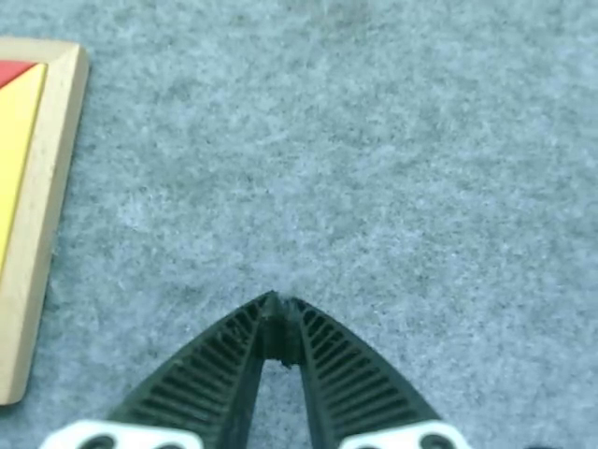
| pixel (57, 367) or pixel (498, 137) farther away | pixel (498, 137) |
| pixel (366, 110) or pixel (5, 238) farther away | pixel (366, 110) |
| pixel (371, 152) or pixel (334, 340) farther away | pixel (371, 152) |
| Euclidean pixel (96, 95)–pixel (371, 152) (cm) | 10 |
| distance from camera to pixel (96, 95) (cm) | 15 |
